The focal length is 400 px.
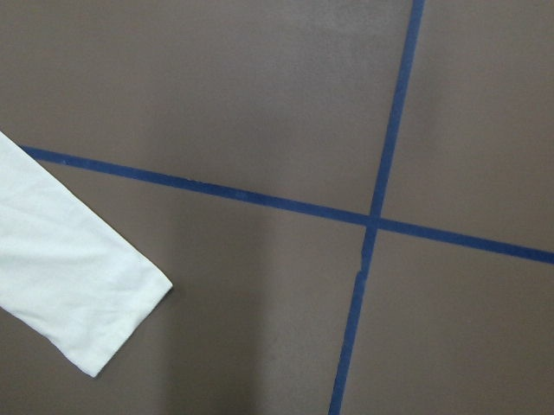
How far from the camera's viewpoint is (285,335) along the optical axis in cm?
36.0

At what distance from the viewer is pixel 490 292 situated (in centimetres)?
34.9

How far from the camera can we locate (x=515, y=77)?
345 millimetres

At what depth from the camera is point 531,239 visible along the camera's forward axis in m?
0.347

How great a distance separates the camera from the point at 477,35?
0.346 meters

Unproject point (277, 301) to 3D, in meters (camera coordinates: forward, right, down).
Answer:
(0.360, -0.001, 0.086)

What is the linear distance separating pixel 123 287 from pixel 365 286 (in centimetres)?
21.9

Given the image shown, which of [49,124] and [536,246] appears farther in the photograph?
[49,124]

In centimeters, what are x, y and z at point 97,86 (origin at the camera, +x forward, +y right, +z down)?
(36.8, -16.6, -11.1)

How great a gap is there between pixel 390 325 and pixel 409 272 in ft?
0.164

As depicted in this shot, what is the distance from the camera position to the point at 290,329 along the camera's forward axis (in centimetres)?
36.0

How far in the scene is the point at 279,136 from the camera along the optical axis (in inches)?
14.09

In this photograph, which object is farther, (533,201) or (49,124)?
(49,124)

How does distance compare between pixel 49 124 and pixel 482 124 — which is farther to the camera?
pixel 49 124

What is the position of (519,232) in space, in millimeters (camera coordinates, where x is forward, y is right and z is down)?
(347, 210, 23)

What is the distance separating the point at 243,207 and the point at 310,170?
6.9 cm

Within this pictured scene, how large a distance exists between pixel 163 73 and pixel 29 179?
15.9 centimetres

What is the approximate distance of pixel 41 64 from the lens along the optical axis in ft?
1.215

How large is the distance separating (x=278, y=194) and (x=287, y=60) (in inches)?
4.69

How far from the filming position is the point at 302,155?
35.7cm

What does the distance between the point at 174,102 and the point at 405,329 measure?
29.1 cm
